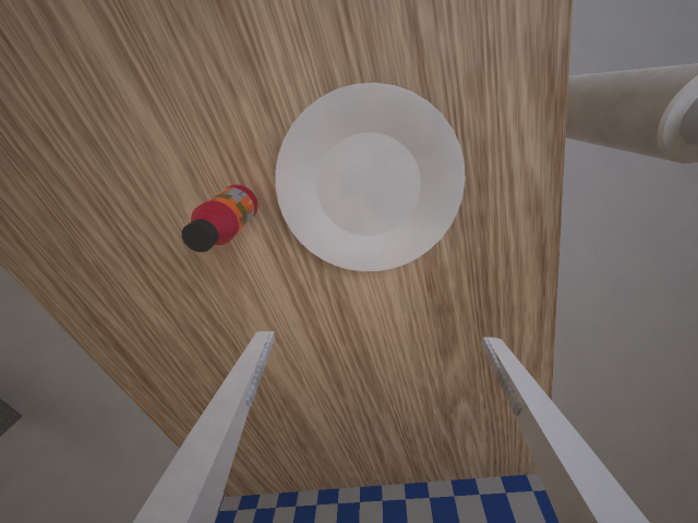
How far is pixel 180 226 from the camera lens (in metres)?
0.399

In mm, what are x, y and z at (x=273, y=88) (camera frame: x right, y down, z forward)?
(-80, -183, 312)

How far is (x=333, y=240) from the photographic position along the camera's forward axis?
0.384 m

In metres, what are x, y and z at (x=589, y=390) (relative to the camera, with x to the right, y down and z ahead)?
(1.245, 0.669, 1.529)

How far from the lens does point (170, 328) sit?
0.494m

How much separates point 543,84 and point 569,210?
992 millimetres

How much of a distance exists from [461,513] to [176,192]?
80.6cm

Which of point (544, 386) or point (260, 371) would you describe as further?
point (544, 386)

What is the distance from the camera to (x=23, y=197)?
392 mm

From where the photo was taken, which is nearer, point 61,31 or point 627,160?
point 61,31

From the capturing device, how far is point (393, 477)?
68.6 cm

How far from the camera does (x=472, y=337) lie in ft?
1.519

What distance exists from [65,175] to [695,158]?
28.20 inches

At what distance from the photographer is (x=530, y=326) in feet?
1.463

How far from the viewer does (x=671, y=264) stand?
1.157 m

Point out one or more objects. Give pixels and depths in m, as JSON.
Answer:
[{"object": "plate", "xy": [370, 177], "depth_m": 0.347}, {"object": "bottle", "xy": [219, 218], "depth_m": 0.297}]

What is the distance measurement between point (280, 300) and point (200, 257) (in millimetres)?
129

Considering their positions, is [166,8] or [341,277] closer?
[166,8]
